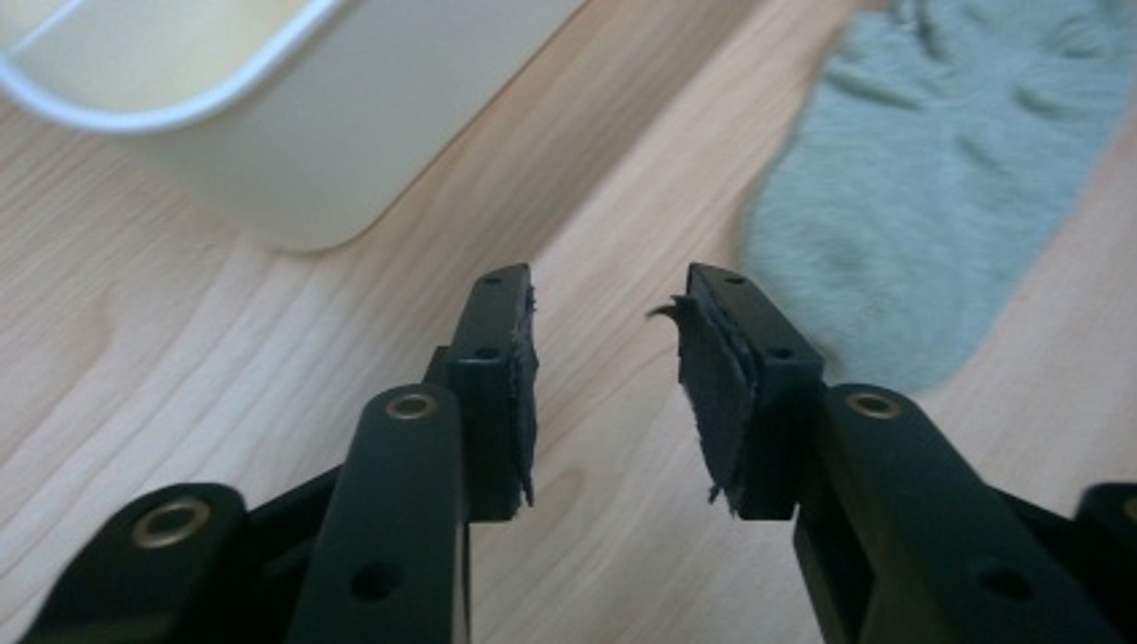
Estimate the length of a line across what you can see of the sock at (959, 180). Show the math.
Actual span ≈ 8.3 cm
Endpoints: (811, 98), (1053, 232)
Span in the image = √((1053 - 811)² + (232 - 98)²) = 277 px
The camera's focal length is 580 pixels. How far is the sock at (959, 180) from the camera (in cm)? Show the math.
Distance = focal length · actual span / span in the image = 580 · 8.3 / 277 = 17.4 cm
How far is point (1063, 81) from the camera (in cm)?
18.5
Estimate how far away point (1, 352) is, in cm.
15.4
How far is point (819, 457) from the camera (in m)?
0.076
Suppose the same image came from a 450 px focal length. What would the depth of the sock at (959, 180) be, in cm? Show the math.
Distance = focal length · actual span / span in the image = 450 · 8.3 / 277 = 13.5 cm
